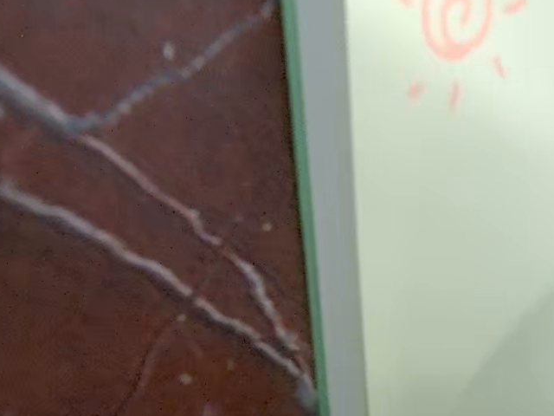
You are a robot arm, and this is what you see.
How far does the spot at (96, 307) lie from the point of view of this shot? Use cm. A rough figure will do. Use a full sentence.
In this image, the depth of the spot at (96, 307) is roughly 8 centimeters.
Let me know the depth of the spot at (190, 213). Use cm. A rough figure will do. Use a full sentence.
Along the camera's viewing axis, the spot at (190, 213) is 8 centimeters out.
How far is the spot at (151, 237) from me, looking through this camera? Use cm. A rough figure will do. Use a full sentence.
From where the picture was taken, the spot at (151, 237) is about 8 centimeters away.
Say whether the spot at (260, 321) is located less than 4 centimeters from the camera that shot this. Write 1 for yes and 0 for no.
0
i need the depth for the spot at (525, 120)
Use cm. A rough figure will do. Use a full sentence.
The spot at (525, 120) lies at roughly 9 centimeters from the camera.
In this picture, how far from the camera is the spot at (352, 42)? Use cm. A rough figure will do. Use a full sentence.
The spot at (352, 42) lies at roughly 8 centimeters from the camera.
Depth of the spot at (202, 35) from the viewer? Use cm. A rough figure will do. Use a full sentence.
The z-distance from the camera to the spot at (202, 35) is 8 centimeters.
